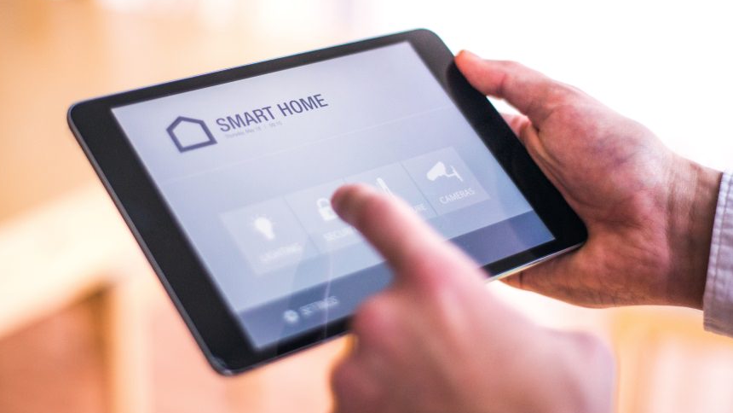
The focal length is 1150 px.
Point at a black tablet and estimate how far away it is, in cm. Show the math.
Position in the image: (282, 179)
Endpoints: (116, 200), (533, 166)
Apparent span = sqrt((533 - 116)^2 + (200 - 166)^2) = 418 px
Physical span ≈ 19.3 cm
Depth = focal length * physical span / apparent span = 1150 * 19.3 / 418 = 53.1 cm
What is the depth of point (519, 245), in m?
0.556
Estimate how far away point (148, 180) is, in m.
0.508
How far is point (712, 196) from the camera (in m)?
0.612
